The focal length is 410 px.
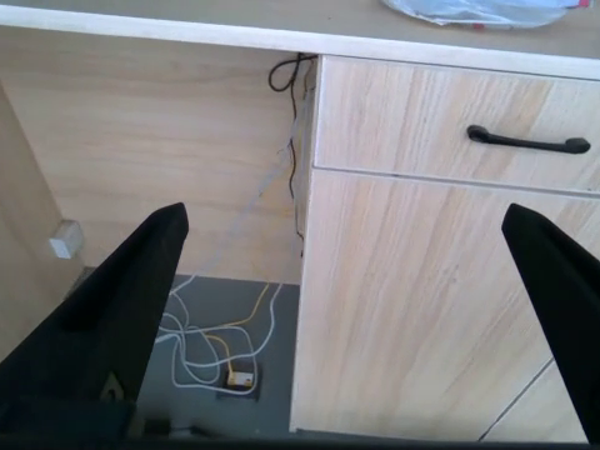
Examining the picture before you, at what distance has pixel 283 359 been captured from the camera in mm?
1103

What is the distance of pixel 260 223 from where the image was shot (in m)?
1.13

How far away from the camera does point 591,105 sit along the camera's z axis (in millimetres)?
382

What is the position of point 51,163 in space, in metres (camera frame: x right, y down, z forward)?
(-0.635, -0.158, 1.059)

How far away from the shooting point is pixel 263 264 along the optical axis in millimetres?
1227

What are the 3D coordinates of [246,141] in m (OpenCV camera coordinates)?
(-0.125, -0.194, 0.962)

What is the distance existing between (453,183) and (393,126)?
101 millimetres

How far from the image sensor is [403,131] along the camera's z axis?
0.42m

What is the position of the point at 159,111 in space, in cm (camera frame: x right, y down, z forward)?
(-31.8, -25.5, 93.2)

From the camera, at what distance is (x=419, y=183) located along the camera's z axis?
0.46m

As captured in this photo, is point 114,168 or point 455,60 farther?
point 114,168

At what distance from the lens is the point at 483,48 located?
35.9cm

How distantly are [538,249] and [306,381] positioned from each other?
73.5 cm

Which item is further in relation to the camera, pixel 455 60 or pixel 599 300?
pixel 455 60

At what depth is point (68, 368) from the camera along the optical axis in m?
0.07

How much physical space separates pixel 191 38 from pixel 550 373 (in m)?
0.74

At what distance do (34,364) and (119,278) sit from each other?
0.03 m

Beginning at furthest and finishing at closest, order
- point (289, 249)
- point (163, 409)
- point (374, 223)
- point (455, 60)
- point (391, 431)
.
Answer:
point (289, 249), point (163, 409), point (391, 431), point (374, 223), point (455, 60)

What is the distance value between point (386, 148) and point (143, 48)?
2.103 feet

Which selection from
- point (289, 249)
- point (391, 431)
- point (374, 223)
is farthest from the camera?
point (289, 249)

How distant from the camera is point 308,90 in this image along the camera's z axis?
0.85 metres

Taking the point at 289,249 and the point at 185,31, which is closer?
the point at 185,31

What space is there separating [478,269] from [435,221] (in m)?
0.11
